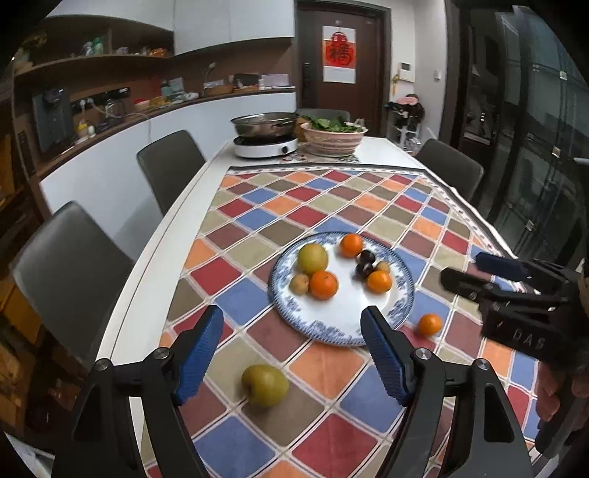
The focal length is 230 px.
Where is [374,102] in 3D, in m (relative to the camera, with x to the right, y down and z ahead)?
(0.875, -1.570, 1.919)

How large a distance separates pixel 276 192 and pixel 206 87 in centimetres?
182.9

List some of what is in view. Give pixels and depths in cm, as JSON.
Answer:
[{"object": "yellow-green pear", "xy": [312, 258], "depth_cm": 31.8}, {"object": "blue-and-white plate", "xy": [331, 338], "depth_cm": 25.2}, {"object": "steel pan", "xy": [265, 127], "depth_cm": 67.6}, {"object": "loose orange", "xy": [430, 324], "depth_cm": 24.2}]

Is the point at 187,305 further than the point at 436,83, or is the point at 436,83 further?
the point at 436,83

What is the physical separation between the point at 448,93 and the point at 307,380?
2.11 meters

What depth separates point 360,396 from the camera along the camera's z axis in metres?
0.20

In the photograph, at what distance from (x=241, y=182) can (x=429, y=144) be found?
0.81 m

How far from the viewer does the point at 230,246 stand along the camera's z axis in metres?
0.40

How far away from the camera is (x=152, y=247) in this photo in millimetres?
407

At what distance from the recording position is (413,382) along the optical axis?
0.197ft

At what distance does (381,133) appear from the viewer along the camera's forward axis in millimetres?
2006

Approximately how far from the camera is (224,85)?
152.6cm

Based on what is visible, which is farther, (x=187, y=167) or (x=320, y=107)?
(x=320, y=107)

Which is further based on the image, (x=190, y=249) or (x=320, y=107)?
(x=320, y=107)

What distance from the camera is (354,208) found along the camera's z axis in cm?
49.3

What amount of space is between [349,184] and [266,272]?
0.37 metres

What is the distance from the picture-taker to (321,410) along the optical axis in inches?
7.74

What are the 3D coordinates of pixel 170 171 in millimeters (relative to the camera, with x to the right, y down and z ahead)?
(-460, -300, 737)
